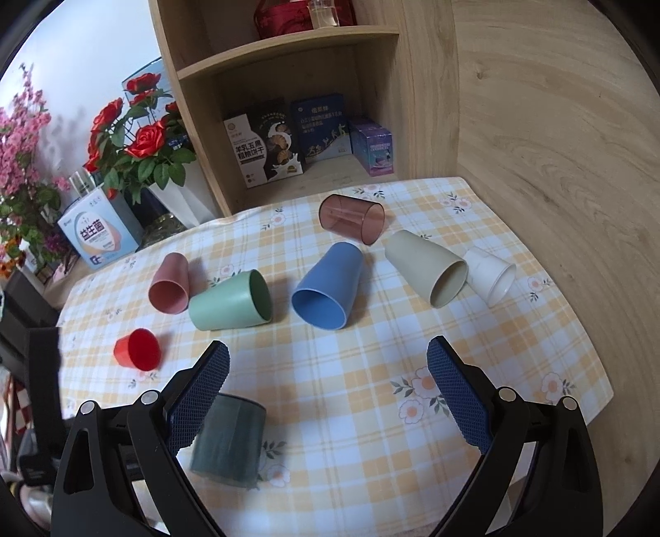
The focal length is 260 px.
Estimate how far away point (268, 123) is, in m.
0.572
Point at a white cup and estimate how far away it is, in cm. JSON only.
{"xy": [491, 276], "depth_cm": 26.4}
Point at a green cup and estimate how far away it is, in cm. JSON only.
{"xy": [239, 302], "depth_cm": 29.3}
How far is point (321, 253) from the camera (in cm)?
41.6
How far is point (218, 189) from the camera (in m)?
0.474
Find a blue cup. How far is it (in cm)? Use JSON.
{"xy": [326, 284], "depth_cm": 27.8}
